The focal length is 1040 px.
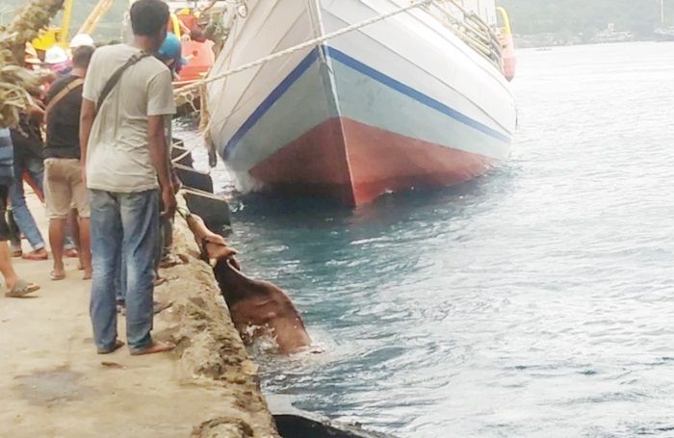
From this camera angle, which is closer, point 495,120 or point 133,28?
point 133,28

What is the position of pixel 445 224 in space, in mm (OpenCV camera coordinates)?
(1437, 77, 13859)

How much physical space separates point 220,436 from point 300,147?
10.9 m

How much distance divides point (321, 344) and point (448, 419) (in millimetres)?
1847

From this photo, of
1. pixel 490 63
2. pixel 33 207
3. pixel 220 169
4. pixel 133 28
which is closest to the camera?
pixel 133 28

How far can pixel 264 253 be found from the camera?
12.7 m

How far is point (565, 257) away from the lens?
451 inches

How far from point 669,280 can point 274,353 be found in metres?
4.42

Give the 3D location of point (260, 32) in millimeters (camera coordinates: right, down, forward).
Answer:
(-1049, -2561, 14320)

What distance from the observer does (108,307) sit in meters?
5.21

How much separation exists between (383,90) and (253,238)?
273 centimetres

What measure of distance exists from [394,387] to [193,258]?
65.8 inches

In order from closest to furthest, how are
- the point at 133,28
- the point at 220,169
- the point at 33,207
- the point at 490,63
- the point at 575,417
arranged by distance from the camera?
1. the point at 133,28
2. the point at 575,417
3. the point at 33,207
4. the point at 490,63
5. the point at 220,169

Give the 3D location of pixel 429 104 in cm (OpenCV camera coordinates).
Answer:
(135, -167, 1521)

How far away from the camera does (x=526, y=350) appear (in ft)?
26.2

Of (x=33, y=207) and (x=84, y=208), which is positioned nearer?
(x=84, y=208)

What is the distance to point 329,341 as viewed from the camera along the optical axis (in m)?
8.32

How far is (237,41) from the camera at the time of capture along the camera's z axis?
1507 centimetres

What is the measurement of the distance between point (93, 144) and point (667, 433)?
3.72m

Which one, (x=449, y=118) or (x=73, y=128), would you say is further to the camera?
(x=449, y=118)

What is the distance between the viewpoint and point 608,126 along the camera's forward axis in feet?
91.9

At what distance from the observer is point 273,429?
171 inches

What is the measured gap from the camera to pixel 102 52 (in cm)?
496
